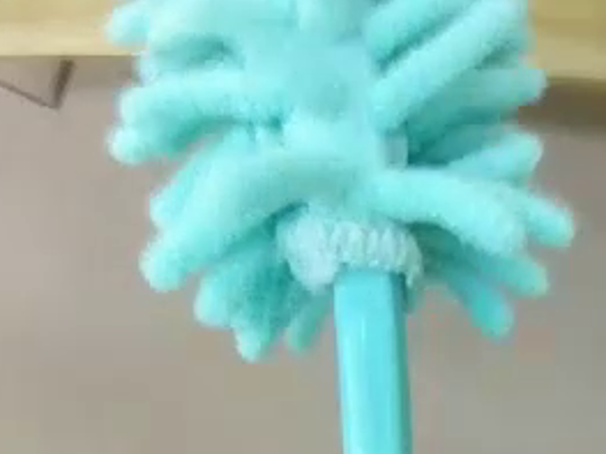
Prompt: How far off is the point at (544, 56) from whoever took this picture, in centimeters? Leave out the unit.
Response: 49.8

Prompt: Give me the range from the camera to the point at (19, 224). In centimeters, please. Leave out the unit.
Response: 87.4

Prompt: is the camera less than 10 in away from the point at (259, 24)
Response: yes

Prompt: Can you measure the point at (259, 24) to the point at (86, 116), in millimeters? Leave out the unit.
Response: 778

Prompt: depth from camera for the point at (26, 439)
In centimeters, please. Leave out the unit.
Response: 81.5

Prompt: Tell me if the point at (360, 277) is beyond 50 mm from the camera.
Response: yes

